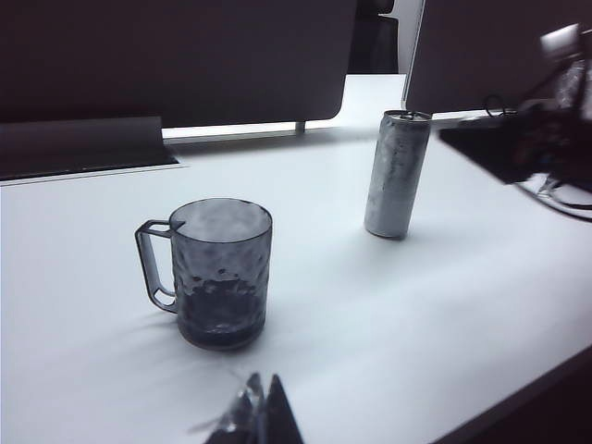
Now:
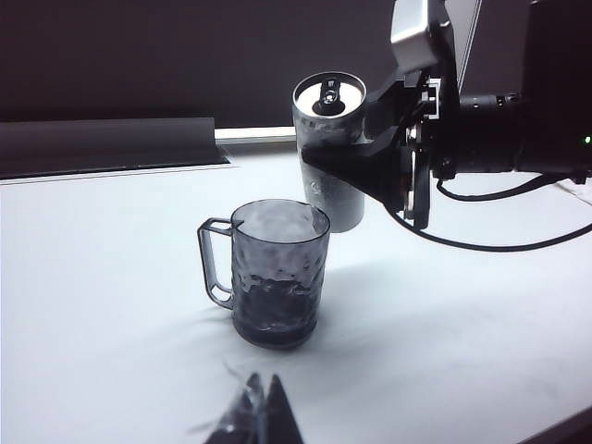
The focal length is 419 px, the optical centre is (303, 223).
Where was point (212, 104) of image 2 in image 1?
[157, 102]
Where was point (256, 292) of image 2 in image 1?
[199, 294]
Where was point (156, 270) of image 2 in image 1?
[98, 277]
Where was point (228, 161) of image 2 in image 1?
[177, 161]
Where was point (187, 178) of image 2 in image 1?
[132, 180]
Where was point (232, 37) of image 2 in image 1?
[175, 34]
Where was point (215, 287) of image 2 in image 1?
[159, 291]
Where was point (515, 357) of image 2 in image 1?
[457, 342]
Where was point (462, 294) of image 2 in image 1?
[408, 284]
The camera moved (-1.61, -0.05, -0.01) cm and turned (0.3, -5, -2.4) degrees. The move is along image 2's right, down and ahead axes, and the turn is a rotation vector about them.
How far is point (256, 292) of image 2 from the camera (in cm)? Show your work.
In image 1: (199, 294)
Lens distortion: small
With the camera's turn undone = (199, 294) rotated by (-0.3, 5, 2.4) degrees = (234, 291)
Parallax in x = 234 - 256 = -22 px
Pixels from centre = 234 - 303 = -69 px
Depth = (focal length * move right - pixels from centre * move ahead) / parallax = (419 * (-1.61) - (-69) * (-0.01)) / (-22) = (-674.59 - 0.69) / (-22) = -675.28 / (-22) = 30.7 cm
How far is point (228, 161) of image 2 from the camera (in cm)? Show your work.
In image 1: (177, 161)
Lens distortion: small
With the camera's turn undone = (177, 161) rotated by (-0.3, 5, 2.4) degrees = (219, 160)
Parallax in x = 219 - 228 = -9 px, too small to triangulate
Estimated depth ≈ 70.9 cm
